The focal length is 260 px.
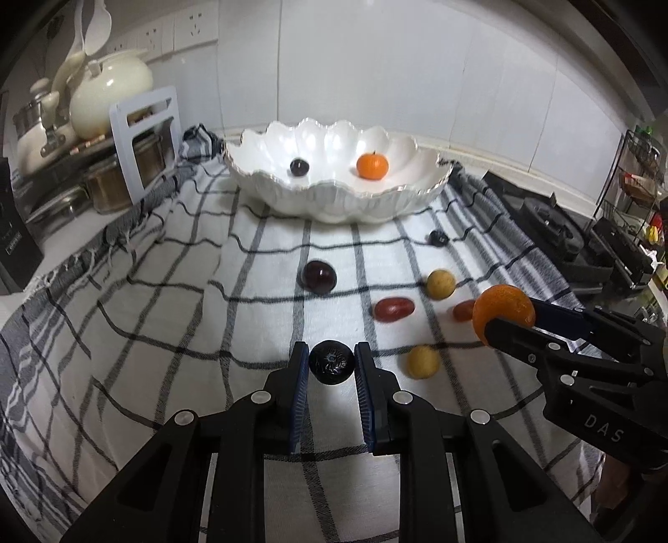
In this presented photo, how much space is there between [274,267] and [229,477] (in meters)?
0.19

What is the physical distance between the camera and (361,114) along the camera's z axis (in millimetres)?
390

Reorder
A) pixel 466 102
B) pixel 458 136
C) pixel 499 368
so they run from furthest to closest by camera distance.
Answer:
pixel 458 136 → pixel 466 102 → pixel 499 368

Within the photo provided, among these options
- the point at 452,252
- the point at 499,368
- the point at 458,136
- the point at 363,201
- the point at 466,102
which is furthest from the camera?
the point at 458,136

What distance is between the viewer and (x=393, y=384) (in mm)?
85

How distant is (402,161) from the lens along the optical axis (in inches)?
14.15

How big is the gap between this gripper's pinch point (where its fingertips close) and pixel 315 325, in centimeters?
5.7

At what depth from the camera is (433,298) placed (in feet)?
0.69

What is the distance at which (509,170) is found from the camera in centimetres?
44.7

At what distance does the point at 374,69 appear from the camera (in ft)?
1.06

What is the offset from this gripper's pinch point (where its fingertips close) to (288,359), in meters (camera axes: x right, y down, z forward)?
(-0.029, 0.016, 0.036)

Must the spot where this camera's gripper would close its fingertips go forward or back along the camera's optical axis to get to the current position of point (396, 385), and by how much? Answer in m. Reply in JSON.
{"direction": "back", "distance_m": 0.047}

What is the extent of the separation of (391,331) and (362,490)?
0.377 ft

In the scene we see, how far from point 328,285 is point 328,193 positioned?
0.245 feet

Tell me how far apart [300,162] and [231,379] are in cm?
29.4

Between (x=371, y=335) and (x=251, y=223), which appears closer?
(x=371, y=335)

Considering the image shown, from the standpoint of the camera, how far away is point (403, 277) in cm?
22.7

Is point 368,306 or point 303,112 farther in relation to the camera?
point 303,112

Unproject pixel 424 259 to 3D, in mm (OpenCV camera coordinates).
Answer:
(93, -24, 244)

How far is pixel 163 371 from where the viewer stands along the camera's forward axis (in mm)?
147

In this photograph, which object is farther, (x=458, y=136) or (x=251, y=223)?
(x=458, y=136)

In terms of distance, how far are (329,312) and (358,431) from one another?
0.301ft

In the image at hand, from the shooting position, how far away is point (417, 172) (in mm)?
331

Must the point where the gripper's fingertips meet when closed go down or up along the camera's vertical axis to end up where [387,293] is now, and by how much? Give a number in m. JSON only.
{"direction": "up", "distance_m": 0.027}

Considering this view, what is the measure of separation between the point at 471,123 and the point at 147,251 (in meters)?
0.59

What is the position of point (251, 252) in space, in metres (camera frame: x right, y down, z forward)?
(-0.076, -0.030, 0.237)

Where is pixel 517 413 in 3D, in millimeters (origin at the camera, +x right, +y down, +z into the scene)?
(140, 98, 138)
